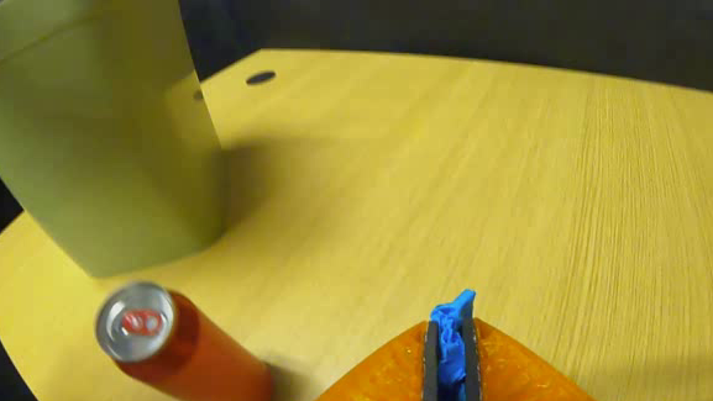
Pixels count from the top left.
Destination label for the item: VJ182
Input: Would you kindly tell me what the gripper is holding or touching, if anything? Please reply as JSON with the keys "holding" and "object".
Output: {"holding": true, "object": "crumpled blue item"}
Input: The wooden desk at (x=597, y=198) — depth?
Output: approximately 12.3 inches
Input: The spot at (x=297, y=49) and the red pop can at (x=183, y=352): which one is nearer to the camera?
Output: the red pop can at (x=183, y=352)
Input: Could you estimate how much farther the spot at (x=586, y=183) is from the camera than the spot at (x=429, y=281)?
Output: approximately 1.9 inches
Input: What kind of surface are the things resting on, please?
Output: A light wood-grain tabletop
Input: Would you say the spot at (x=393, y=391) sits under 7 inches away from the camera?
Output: yes
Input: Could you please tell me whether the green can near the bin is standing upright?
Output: The can is red, and it's upright.
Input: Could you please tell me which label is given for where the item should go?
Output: The item should go to the place labelled VJ182.
